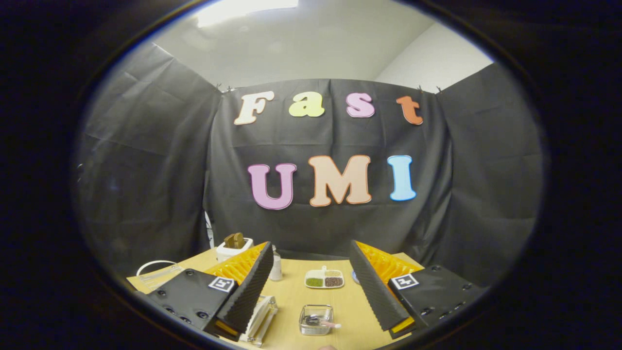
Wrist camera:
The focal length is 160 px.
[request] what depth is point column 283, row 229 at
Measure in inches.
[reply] ~34.2 inches.
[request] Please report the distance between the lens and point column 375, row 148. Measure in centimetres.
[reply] ~86.5 centimetres.
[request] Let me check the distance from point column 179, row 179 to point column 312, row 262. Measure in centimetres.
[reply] ~94.7 centimetres.
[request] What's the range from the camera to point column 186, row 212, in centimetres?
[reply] ~74.5 centimetres.
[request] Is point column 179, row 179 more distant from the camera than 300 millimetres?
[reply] Yes.
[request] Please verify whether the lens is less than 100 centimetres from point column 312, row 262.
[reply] Yes.
